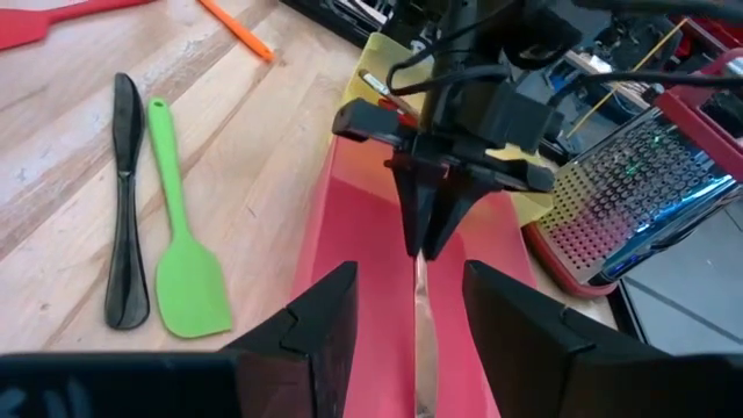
Prompt: How big is the gap between the gripper tips and the dark knife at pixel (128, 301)? Give it in centimetres.
Response: 19.0 centimeters from the fingertips.

Prompt: Up or down, going by the wrist camera, to point the end effector at the green spatula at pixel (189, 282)?
Response: Should be down.

Prompt: how far forward must the claw go to be level with the green spatula
Give it in centimetres.
Response: The green spatula is 11.3 centimeters ahead.

Prompt: Looking at the image, how far left or right of the fingertips is the green spatula? Give it in centimetres.
Response: Should be 12.9 centimeters left.

